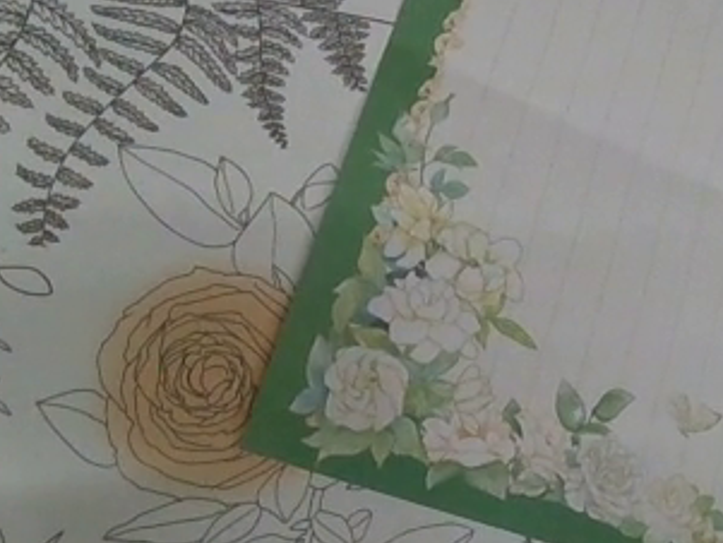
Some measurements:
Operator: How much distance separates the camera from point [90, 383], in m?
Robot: 0.170 m
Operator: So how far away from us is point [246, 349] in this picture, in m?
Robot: 0.176 m
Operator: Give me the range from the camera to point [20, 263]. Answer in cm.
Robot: 17.0 cm
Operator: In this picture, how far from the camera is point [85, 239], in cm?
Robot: 17.3 cm
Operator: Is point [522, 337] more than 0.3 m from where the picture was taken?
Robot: no
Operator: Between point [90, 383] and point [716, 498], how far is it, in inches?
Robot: 4.9 in
